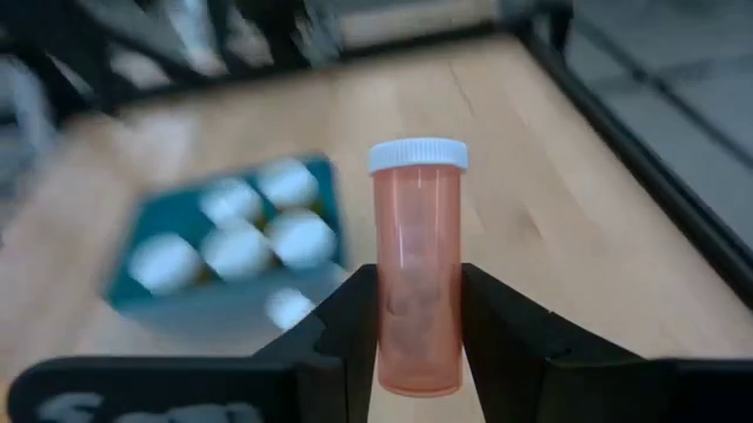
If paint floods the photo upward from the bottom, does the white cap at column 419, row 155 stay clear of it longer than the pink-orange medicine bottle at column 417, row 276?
Yes
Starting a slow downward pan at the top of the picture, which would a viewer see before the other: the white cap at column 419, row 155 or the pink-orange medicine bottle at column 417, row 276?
The white cap
